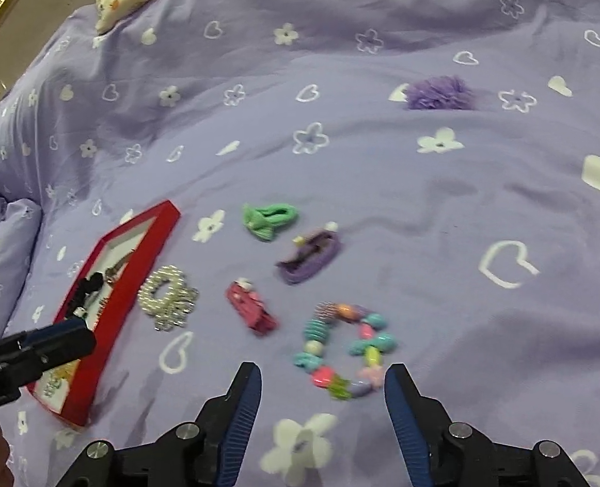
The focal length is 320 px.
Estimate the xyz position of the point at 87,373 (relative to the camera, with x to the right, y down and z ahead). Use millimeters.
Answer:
(-210, 116, 239)

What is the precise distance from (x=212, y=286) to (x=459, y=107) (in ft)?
0.957

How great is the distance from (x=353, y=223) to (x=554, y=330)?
0.531 feet

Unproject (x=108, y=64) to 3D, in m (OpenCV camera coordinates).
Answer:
(-0.399, -0.389, 0.500)

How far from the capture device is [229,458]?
0.221 ft

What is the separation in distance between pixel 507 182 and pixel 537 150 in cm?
5.1

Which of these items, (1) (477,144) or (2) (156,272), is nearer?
(1) (477,144)

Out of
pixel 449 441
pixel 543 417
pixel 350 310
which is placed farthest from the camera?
pixel 350 310

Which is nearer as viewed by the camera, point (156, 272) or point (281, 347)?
point (281, 347)

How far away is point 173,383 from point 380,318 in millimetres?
156

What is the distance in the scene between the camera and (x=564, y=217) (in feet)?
0.520

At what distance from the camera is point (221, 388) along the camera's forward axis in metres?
0.187

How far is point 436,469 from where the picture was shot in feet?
0.184

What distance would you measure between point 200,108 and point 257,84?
0.118m

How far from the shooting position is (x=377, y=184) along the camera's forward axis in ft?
0.849

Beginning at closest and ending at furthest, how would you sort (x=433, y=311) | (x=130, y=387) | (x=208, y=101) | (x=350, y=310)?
1. (x=433, y=311)
2. (x=350, y=310)
3. (x=130, y=387)
4. (x=208, y=101)

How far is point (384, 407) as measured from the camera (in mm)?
127

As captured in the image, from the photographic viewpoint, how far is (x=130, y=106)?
1.781ft

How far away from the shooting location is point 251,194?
1.100 ft

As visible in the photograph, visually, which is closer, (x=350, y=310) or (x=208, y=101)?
(x=350, y=310)

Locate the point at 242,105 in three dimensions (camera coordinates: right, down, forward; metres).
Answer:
(-0.097, -0.236, 0.498)

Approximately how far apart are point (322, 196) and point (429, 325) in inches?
6.23

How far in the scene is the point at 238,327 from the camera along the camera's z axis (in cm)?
22.1
